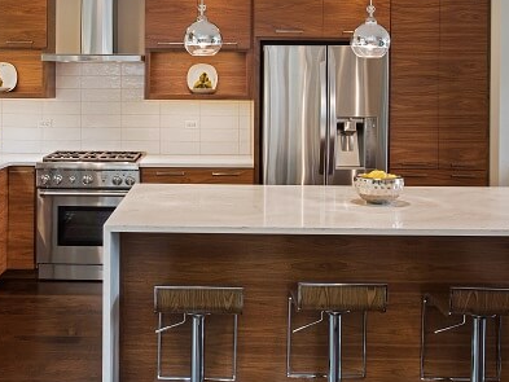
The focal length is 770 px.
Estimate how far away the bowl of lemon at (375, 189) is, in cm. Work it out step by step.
Opposite edges: (353, 185), (404, 185)
Real size ≈ 23.4 cm
Size in the image = 404 - 353 = 51 px
Depth = focal length * real size / size in the image = 770 * 23.4 / 51 = 353.3 cm
